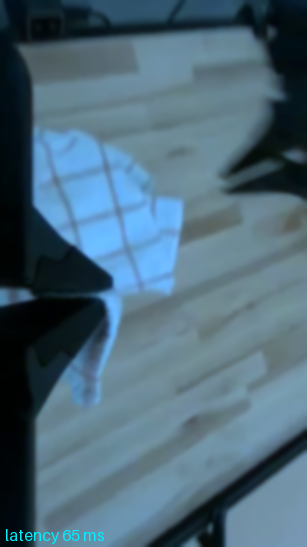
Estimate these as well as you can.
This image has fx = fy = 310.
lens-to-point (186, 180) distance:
0.488 m
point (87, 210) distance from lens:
0.419 m
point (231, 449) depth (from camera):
0.535 m
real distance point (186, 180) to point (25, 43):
0.282 m
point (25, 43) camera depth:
0.389 m
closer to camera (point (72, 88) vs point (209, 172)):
point (72, 88)
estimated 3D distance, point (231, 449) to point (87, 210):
0.460 m
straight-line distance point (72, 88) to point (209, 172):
0.239 m
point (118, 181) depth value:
0.438 m
